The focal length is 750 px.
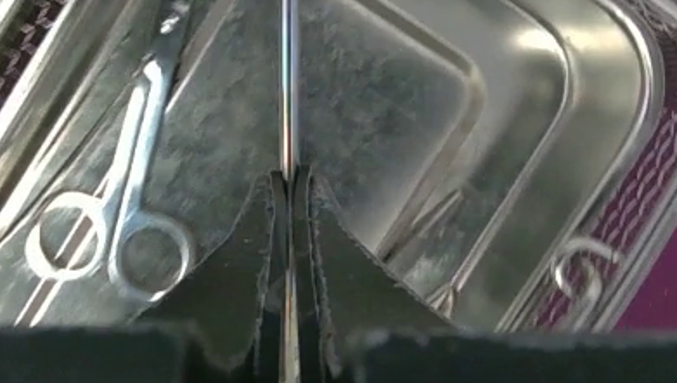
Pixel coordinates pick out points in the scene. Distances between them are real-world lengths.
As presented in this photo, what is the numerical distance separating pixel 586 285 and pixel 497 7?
0.096 m

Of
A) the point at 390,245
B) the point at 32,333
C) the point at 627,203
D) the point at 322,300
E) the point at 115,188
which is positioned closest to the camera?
the point at 32,333

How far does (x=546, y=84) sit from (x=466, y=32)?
3.3cm

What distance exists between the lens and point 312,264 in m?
0.099

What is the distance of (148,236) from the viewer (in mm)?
248

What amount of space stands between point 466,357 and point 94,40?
22.0cm

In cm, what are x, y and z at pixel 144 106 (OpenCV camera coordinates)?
(-6.3, -2.7, 23.8)

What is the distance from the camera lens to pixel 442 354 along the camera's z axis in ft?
0.113

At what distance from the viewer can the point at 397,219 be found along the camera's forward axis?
26.2 centimetres

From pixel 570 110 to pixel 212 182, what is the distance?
12.2 centimetres

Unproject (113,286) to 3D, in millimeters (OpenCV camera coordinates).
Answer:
(-75, 31, 250)

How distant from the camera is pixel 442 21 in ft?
0.822

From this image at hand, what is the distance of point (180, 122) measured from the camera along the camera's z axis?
242mm

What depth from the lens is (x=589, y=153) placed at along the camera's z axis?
235 mm

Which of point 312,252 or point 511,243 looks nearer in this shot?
point 312,252

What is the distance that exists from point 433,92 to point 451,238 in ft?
0.166

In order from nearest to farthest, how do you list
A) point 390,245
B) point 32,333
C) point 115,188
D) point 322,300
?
point 32,333 < point 322,300 < point 115,188 < point 390,245

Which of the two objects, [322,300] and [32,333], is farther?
[322,300]

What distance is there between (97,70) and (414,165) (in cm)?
11.0

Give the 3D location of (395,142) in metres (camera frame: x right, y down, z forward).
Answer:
(0.019, -0.017, 0.256)

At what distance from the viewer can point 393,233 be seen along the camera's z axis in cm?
26.2

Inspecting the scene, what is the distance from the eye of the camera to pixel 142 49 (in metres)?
0.234
